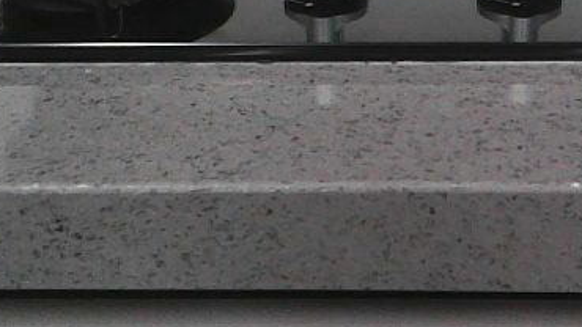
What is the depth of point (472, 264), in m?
0.244
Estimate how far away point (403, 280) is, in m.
0.246
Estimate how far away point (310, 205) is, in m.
0.236
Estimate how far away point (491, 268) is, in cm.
24.4
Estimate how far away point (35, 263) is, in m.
0.246
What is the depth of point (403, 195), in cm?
23.4
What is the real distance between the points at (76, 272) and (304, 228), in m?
0.076
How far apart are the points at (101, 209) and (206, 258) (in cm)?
3.6
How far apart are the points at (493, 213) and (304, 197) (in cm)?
5.8
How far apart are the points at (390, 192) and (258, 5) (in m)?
0.645
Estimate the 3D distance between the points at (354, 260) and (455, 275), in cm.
3.2
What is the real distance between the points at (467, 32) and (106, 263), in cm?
64.4
